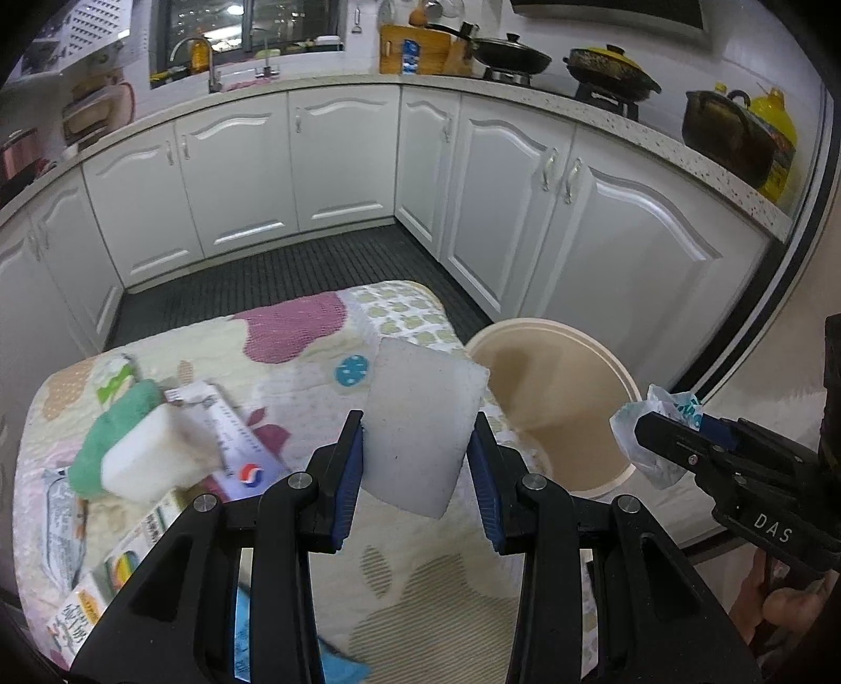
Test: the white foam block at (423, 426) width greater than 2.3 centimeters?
yes
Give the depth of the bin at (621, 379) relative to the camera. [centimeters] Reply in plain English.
Along the camera's viewing axis, the bin at (621, 379) is 39.4 centimeters out.
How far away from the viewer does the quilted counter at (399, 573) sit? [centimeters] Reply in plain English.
The quilted counter at (399, 573) has a depth from the camera of 17.2 centimeters.
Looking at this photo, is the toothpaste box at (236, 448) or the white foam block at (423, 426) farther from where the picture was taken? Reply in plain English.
Between the toothpaste box at (236, 448) and the white foam block at (423, 426), the one lying at greater depth is the toothpaste box.
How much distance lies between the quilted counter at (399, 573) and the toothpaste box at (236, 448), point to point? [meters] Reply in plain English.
The Euclidean distance from the quilted counter at (399, 573) to the toothpaste box at (236, 448) measures 0.144 meters.
